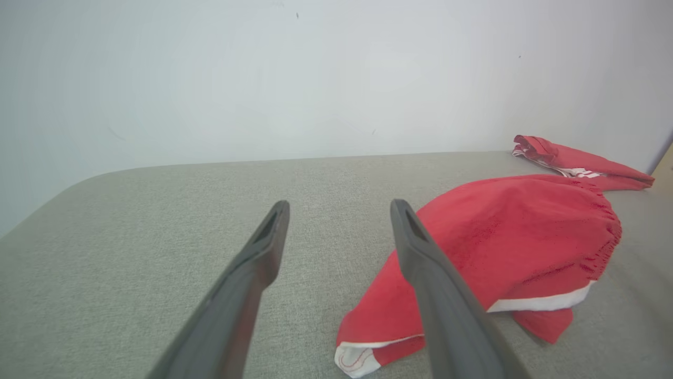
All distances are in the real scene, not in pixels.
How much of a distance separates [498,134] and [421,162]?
43.1 cm

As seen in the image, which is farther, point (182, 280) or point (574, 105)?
point (574, 105)

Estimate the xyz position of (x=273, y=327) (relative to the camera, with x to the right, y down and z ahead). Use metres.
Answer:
(-0.049, 0.100, 0.197)

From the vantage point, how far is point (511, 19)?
0.583m

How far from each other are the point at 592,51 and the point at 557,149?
0.473 m

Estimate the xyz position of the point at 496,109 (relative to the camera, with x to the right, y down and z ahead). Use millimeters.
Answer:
(444, -250, 690)

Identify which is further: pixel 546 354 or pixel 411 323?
pixel 546 354

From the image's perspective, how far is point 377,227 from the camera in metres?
0.293

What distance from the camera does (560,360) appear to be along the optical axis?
0.617 ft

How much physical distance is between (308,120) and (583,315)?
1.843ft

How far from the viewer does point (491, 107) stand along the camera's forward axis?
0.683 meters

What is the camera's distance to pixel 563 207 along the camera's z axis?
0.238m

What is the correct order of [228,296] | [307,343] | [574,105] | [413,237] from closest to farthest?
1. [228,296]
2. [413,237]
3. [307,343]
4. [574,105]

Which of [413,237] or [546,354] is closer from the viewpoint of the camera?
[413,237]

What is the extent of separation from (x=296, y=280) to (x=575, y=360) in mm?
236

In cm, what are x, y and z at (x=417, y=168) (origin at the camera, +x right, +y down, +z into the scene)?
(14.1, -5.4, 43.8)

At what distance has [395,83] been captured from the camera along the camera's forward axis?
1.972 feet

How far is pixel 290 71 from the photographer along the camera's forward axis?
54.4 cm

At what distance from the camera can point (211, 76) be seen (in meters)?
0.517

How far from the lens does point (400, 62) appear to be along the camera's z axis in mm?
580

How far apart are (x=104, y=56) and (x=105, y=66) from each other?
1.8cm

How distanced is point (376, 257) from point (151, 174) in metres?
0.377

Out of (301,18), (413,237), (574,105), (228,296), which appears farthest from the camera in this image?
(574,105)
